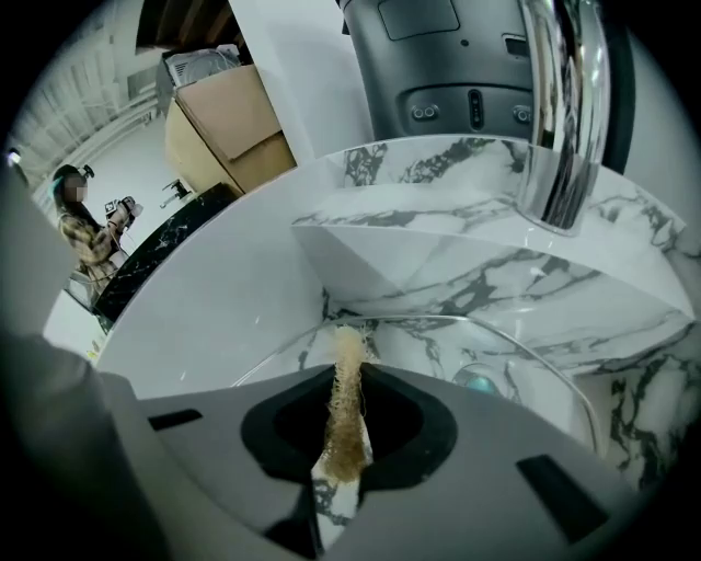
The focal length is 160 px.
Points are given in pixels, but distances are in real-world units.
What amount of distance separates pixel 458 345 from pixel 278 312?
0.606 feet

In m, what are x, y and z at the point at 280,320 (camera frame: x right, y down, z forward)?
(-0.073, 0.039, 0.160)

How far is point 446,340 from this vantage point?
0.15 metres

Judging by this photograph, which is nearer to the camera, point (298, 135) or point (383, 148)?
point (383, 148)

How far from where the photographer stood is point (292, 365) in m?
0.18

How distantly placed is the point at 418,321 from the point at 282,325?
0.14 meters

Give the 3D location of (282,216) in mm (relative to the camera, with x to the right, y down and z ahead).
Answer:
(-61, -57, 133)

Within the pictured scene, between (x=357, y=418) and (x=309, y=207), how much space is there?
177mm

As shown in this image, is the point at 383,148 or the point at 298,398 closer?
the point at 298,398

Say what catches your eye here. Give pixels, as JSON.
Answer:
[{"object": "glass pot lid", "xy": [498, 336]}, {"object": "chrome faucet", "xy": [564, 111]}]

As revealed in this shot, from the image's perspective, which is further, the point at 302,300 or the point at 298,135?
the point at 298,135

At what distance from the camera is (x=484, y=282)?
8.4 cm

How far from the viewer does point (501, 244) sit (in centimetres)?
6.4

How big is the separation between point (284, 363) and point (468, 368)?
7.73 inches

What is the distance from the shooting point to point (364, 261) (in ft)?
0.42

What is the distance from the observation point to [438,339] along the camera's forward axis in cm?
15.8

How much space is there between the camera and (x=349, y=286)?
0.17m

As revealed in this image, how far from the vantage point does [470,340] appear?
0.430ft
